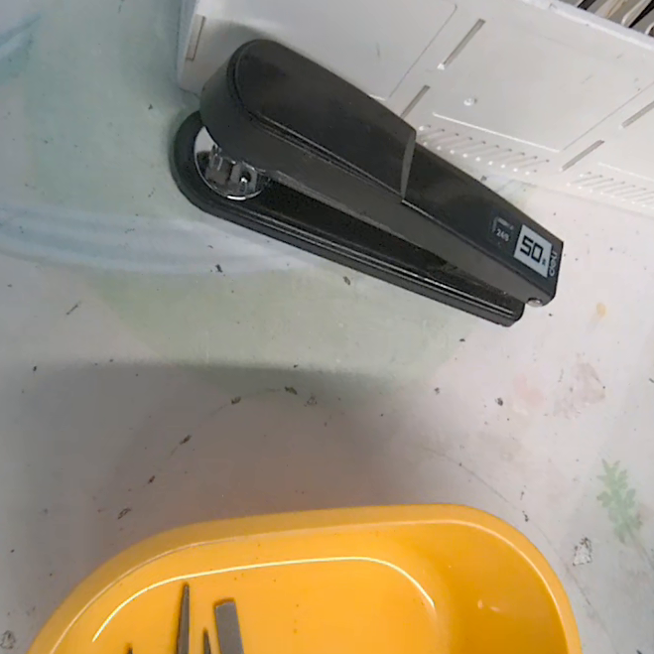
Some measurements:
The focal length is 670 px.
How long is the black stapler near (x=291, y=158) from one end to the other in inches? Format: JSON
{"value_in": 5.7}

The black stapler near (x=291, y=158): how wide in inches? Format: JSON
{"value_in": 2.3}

